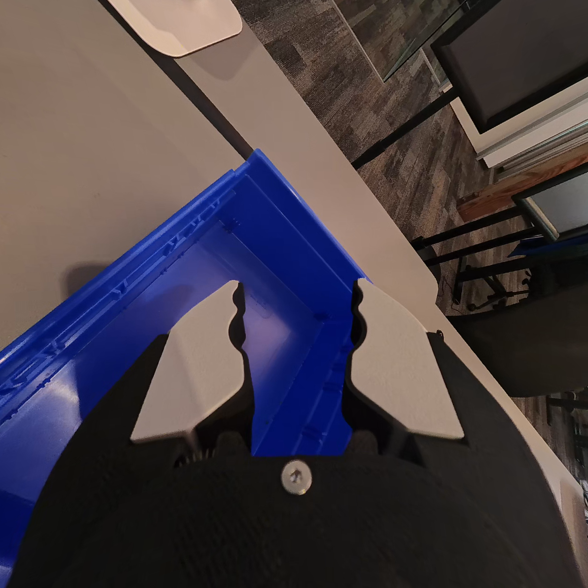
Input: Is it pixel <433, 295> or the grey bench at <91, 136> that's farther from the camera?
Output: pixel <433, 295>
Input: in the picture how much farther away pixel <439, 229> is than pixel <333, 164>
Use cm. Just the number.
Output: 180.7
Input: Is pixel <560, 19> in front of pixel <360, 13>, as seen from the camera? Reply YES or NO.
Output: YES.
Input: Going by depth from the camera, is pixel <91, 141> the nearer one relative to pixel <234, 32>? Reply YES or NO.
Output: YES.
